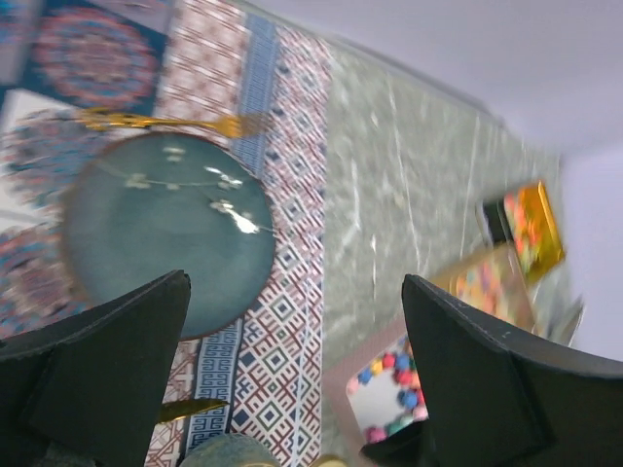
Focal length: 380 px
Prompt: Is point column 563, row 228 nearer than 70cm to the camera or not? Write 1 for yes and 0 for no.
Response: 0

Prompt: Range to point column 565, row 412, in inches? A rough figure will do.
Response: 2in.

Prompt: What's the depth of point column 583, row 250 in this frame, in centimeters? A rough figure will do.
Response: 89cm.

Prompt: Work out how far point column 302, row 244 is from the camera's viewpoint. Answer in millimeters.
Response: 490mm.

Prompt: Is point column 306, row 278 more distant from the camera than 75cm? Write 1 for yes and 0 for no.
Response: 0

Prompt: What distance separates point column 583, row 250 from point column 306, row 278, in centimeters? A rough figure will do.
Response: 77cm.

